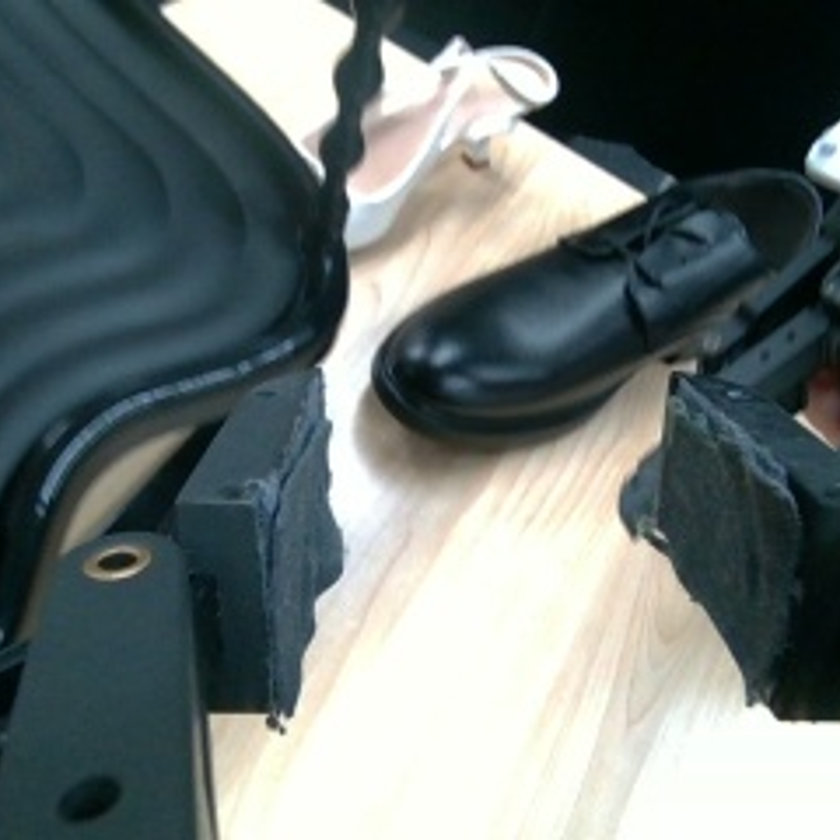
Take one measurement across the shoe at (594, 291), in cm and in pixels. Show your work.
True size ≈ 7.9 cm
Edges: (568, 235), (633, 371)
Size in pixels = √((633 − 568)² + (371 − 235)²) = 151 px
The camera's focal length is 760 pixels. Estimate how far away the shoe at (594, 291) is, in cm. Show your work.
Depth = focal length × true size ÷ size in pixels = 760 × 7.9 ÷ 151 = 39.8 cm
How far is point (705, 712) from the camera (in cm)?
34.9
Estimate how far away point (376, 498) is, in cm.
36.3
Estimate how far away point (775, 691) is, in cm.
8.0
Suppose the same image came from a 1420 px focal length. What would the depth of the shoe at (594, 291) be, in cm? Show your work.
Depth = focal length × true size ÷ size in pixels = 1420 × 7.9 ÷ 151 = 74.3 cm
